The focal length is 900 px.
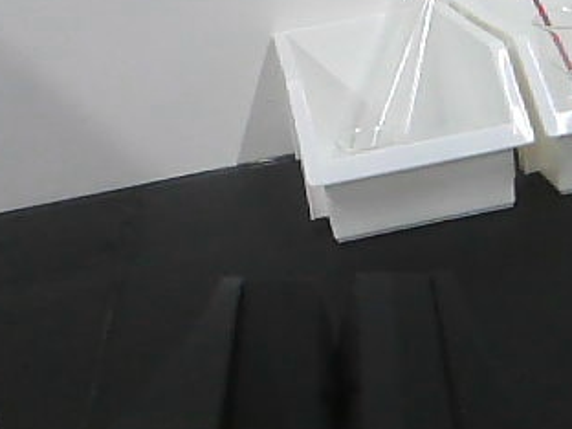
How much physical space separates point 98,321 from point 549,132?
12.19 inches

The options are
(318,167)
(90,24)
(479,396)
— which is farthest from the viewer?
(90,24)

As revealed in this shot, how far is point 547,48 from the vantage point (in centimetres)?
75.9

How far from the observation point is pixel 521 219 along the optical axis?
0.595 metres

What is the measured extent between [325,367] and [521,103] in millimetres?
511

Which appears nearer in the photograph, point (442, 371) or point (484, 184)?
point (442, 371)

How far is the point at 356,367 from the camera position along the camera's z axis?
9.4 cm

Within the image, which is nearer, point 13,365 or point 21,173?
point 13,365

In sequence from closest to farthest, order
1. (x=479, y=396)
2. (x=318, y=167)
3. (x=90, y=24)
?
(x=479, y=396), (x=318, y=167), (x=90, y=24)

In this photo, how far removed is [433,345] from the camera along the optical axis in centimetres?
9.7

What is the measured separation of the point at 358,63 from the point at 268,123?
0.095m

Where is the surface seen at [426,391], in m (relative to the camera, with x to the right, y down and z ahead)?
(0.014, 0.017, 0.091)

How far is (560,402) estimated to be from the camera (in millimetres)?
427

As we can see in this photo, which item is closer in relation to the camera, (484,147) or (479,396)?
(479,396)

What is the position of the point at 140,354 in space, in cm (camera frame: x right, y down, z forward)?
(-8.3, 7.9, 54.0)

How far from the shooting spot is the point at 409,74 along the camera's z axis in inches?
29.98

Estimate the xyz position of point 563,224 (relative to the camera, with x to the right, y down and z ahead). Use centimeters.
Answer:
(17.8, 0.7, 57.6)

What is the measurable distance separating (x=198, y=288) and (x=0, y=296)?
14.9 centimetres

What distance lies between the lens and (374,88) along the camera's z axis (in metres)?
0.771

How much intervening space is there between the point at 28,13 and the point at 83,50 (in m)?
0.052

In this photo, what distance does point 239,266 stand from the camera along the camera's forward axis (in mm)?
619

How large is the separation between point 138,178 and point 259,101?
12.6 centimetres

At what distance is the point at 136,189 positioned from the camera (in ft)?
2.589
